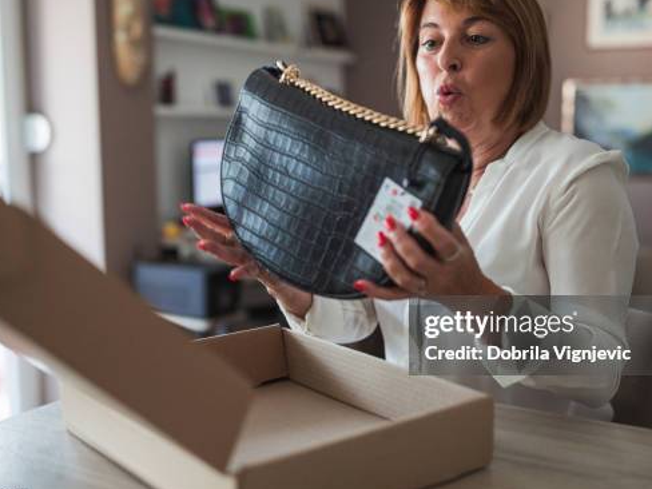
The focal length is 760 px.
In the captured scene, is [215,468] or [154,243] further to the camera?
[154,243]

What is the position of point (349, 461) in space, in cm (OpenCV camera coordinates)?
(2, 19, 67)

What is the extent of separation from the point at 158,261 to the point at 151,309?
2.63m

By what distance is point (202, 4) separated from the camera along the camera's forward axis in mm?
3644

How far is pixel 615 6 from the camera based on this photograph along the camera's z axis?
4188 millimetres

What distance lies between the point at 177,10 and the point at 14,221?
3.20m

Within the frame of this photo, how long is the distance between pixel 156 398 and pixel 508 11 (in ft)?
3.14

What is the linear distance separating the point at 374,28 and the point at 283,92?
160 inches

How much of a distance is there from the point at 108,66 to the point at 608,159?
2.24 m

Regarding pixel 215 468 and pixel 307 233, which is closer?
pixel 215 468

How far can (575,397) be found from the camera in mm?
1125

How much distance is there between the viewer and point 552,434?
871mm

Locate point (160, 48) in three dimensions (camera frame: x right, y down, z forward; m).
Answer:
(-0.76, -0.90, 3.52)

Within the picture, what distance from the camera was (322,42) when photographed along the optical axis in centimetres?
458

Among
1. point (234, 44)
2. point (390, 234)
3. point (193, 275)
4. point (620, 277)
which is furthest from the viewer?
point (234, 44)

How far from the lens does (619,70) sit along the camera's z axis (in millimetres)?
4226

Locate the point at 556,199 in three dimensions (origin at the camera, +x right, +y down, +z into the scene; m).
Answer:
(0.37, -0.07, 1.22)

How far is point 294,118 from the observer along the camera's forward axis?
2.89 feet

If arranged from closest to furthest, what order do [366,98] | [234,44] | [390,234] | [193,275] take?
1. [390,234]
2. [193,275]
3. [234,44]
4. [366,98]

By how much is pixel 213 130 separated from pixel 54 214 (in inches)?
43.1

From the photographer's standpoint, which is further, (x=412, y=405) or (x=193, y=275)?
(x=193, y=275)

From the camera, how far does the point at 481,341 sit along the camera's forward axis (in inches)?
40.9

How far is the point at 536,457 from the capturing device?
810 millimetres
